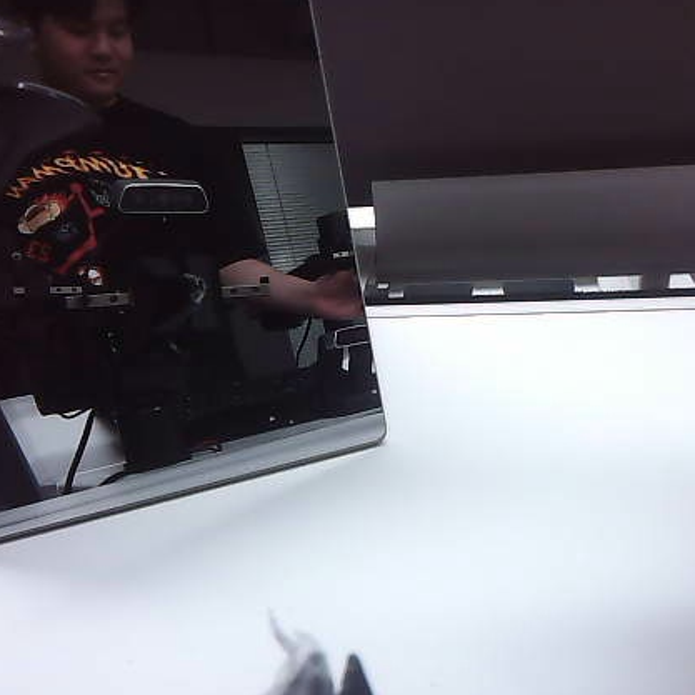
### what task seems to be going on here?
it's not clear, but the gripper seems to be working near a dark glossy panel on a white table.

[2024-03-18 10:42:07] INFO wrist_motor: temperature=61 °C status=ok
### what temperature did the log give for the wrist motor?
61 °c

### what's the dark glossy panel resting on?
the white tabletop

### If I'm looking through this camera, how far away is the tablet at pixel (142, 299), in m? Use a full sentence.
Looking through the camera, the tablet at pixel (142, 299) is about 0.317 metres away.

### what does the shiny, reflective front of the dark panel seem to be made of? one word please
glass

### I'm aiming for the tablet at pixel (142, 299): left or right from here? Use a full sentence.
Measured against the claw, the tablet at pixel (142, 299) lies left.

